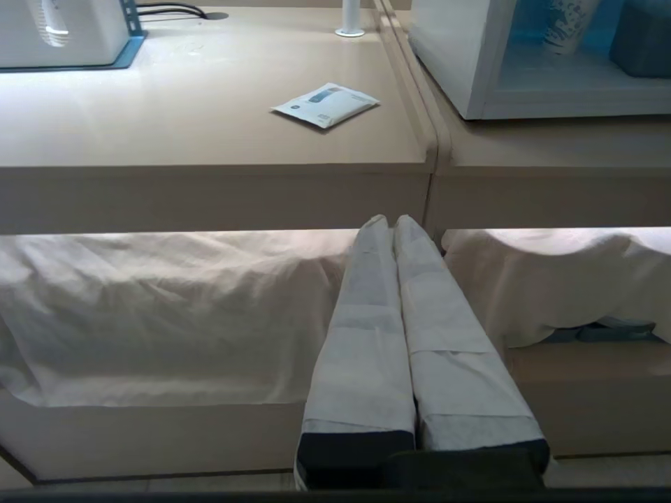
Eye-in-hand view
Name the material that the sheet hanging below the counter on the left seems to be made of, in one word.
Fabric
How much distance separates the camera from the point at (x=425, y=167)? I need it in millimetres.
about 537 millimeters
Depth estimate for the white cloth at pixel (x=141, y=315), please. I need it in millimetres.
about 848 millimeters
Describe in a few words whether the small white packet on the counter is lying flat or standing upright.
Lying flat
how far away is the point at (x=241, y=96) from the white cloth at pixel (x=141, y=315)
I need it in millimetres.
about 445 millimeters
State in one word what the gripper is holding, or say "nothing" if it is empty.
Nothing
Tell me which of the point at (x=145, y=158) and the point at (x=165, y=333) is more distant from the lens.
the point at (x=165, y=333)
